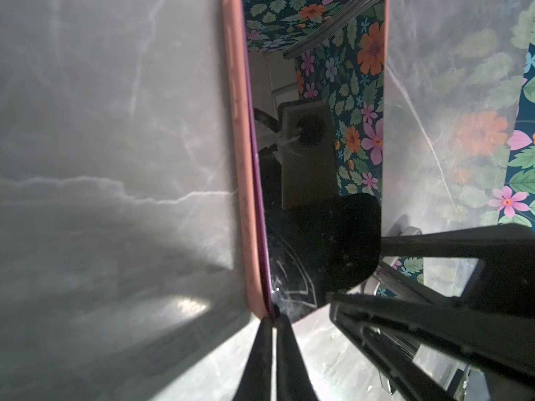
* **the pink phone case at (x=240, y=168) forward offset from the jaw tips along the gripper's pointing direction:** 0.7 inches
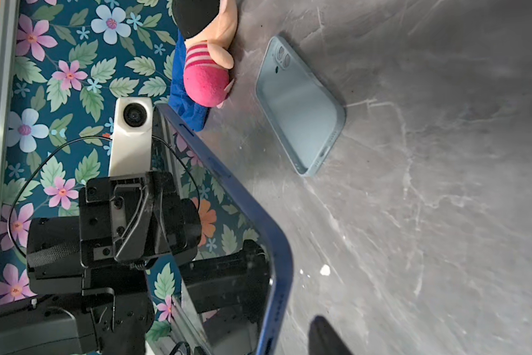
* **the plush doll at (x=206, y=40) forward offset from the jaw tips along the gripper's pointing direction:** 16.7 inches
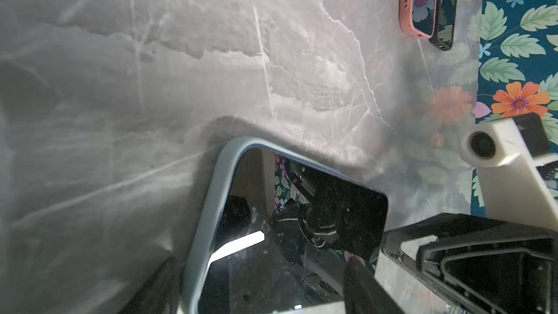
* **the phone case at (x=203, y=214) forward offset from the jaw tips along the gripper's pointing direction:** 0.6 inches
